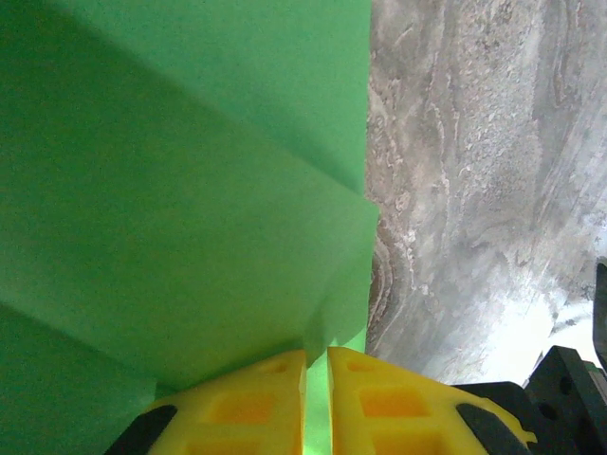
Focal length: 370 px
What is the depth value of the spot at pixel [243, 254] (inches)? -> 2.6 inches.
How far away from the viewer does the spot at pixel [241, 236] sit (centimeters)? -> 6.4 centimeters.
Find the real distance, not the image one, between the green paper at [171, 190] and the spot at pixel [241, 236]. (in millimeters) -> 16 millimeters.
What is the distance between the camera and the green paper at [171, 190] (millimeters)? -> 53 millimeters.
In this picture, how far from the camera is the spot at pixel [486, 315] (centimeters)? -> 21.7 centimeters.
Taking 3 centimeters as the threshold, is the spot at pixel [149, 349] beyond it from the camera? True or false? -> True.
